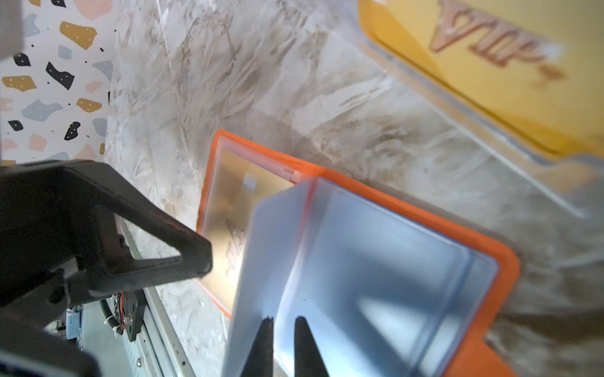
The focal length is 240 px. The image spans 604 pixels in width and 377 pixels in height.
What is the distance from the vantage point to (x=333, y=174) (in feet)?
0.39

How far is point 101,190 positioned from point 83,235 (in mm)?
29

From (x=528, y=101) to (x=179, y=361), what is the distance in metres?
0.30

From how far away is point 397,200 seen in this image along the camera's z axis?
0.10 metres

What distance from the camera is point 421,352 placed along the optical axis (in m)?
0.09

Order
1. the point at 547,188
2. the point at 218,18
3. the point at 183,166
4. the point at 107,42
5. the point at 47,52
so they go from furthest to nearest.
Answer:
the point at 107,42, the point at 47,52, the point at 183,166, the point at 218,18, the point at 547,188

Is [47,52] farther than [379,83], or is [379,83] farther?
[47,52]

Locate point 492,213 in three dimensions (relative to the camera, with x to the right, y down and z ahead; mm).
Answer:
(61, 8, 82)

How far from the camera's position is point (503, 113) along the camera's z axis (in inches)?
2.74

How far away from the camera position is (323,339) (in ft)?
0.36

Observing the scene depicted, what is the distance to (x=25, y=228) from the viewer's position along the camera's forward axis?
9.6 centimetres

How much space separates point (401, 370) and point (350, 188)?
0.226 feet

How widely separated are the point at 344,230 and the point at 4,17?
146mm

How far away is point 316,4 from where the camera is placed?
129mm

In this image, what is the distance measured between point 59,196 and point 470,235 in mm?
177

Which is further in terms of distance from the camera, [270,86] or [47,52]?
[47,52]

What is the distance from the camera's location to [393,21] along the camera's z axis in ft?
0.27

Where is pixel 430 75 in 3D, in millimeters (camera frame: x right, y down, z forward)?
(42, -35, 84)

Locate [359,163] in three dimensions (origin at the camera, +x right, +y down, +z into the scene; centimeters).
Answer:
(2.6, -1.0, 11.1)

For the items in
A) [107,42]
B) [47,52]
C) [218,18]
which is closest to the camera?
[218,18]

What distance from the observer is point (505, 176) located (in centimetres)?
8.0

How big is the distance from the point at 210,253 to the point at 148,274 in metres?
0.04

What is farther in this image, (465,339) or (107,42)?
(107,42)
